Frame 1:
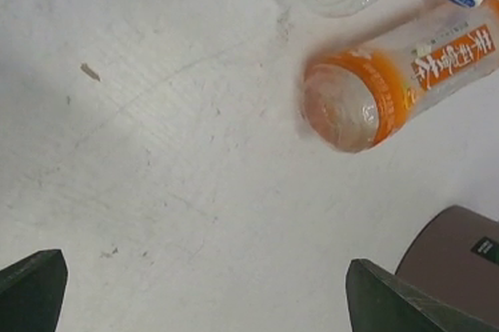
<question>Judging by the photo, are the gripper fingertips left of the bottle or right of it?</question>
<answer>left</answer>
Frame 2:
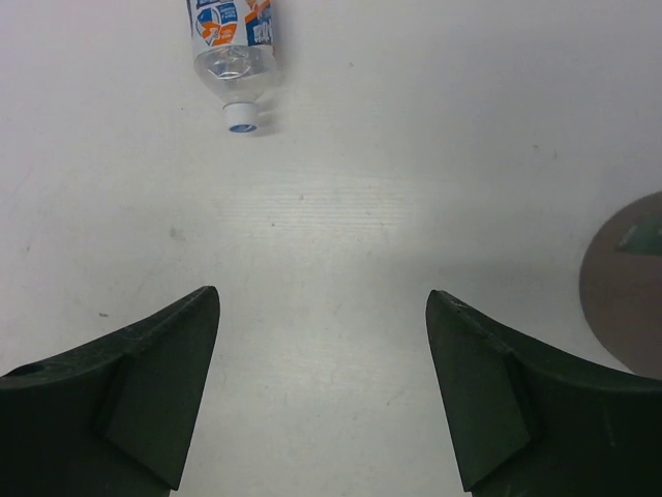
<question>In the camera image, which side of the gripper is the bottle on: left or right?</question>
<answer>left</answer>
